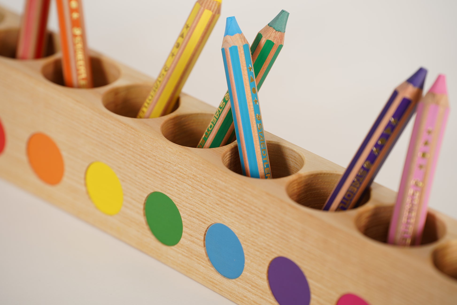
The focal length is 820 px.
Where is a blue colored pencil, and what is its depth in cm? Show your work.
Location: (245, 102)
Edge pixels: (230, 17), (257, 177)
Apparent size = sqrt((257 - 230)^2 + (177 - 17)^2) = 162 px
Actual size: about 8.3 cm
Depth = focal length * actual size / apparent size = 820 * 8.3 / 162 = 42.0 cm
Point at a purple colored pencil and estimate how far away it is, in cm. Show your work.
Location: (377, 144)
Edge pixels: (336, 209), (425, 69)
Apparent size = sqrt((425 - 336)^2 + (209 - 69)^2) = 166 px
Actual size: about 7.9 cm
Depth = focal length * actual size / apparent size = 820 * 7.9 / 166 = 39.0 cm
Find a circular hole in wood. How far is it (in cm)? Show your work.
Location: (382, 222)
Edge pixels: (355, 219), (445, 230)
Apparent size = sqrt((445 - 355)^2 + (230 - 219)^2) = 91 px
Actual size: about 4.5 cm
Depth = focal length * actual size / apparent size = 820 * 4.5 / 91 = 40.5 cm
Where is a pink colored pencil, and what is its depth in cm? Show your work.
Location: (420, 166)
Edge pixels: (401, 244), (441, 75)
Apparent size = sqrt((441 - 401)^2 + (244 - 75)^2) = 174 px
Actual size: about 7.9 cm
Depth = focal length * actual size / apparent size = 820 * 7.9 / 174 = 37.2 cm
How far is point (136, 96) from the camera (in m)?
0.51
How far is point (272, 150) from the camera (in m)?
0.46
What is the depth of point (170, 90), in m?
0.47
